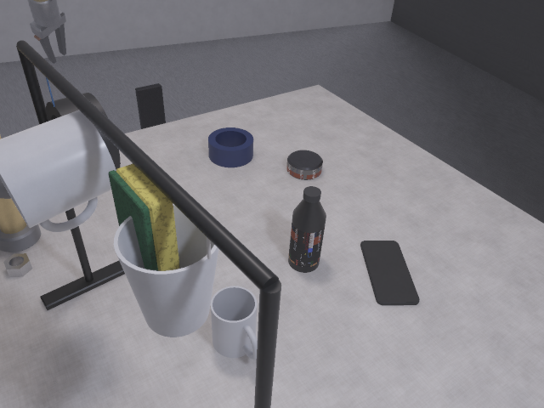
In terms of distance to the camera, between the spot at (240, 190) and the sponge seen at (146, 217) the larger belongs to the spot at (240, 190).
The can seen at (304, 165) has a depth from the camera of 1.094 m.
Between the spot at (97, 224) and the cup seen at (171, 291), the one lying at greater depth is the spot at (97, 224).
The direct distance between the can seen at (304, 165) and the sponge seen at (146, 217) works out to 0.764 m.
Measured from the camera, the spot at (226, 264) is 0.882 m away.
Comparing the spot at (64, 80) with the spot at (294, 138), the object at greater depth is the spot at (294, 138).
